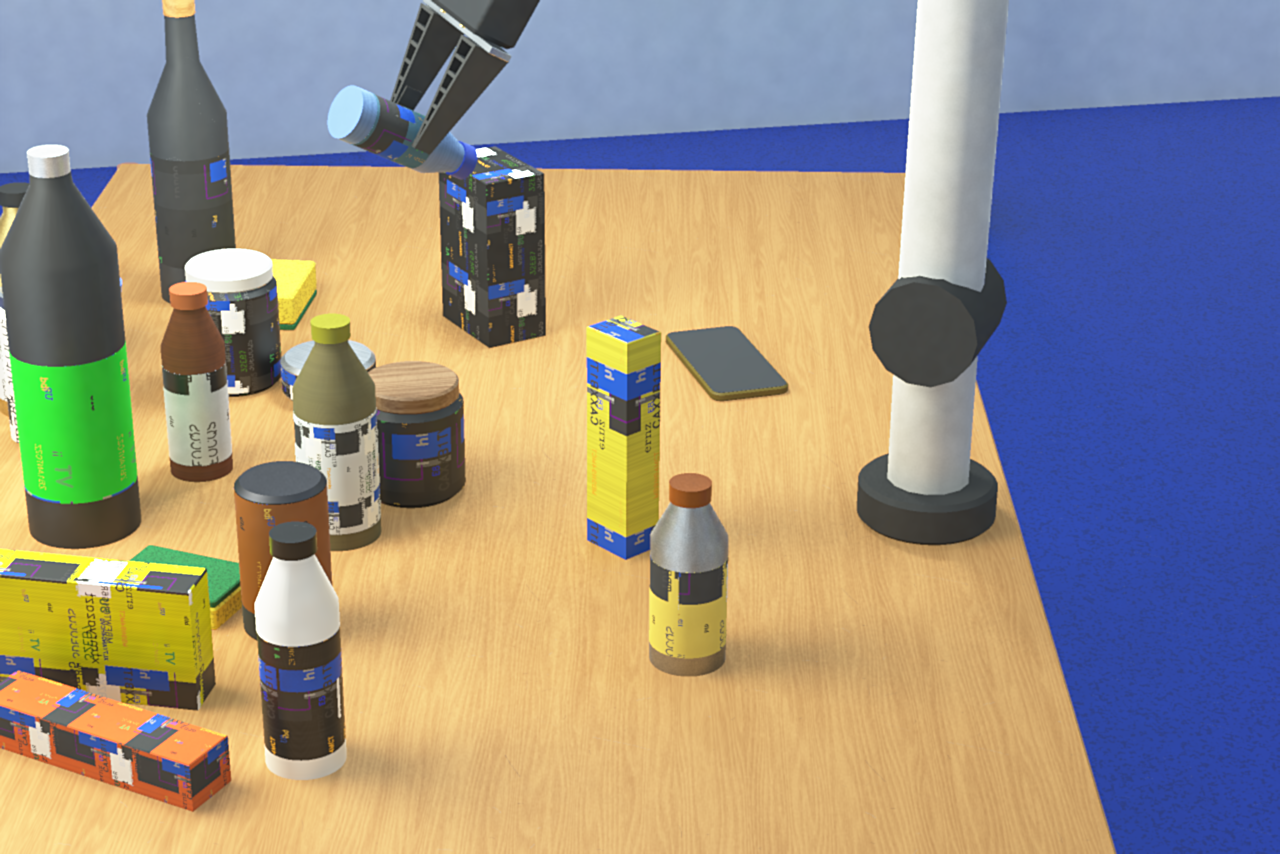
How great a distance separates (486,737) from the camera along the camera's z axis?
158.9cm

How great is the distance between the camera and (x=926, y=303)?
1776 millimetres

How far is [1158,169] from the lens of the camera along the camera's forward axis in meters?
5.44

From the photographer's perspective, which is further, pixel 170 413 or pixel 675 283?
pixel 675 283

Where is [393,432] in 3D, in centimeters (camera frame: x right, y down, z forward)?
(-19.7, 0.4, 187.1)

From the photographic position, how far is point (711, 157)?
549.2 centimetres

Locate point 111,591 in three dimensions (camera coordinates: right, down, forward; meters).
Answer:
(-0.358, 0.112, 1.589)

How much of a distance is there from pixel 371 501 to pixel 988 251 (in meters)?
3.26

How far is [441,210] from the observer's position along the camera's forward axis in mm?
2235

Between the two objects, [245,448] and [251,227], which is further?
[251,227]

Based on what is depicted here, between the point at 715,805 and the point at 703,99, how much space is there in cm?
425.9

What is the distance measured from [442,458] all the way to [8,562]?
1.297 feet

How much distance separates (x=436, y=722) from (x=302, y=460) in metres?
0.30

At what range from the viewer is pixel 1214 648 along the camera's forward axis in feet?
11.20

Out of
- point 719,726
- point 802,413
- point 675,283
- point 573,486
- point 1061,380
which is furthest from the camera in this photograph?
point 1061,380

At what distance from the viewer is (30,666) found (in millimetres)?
1627

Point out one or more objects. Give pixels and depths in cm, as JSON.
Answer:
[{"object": "bottle", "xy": [69, 363], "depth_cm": 177.0}]

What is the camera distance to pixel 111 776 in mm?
1529
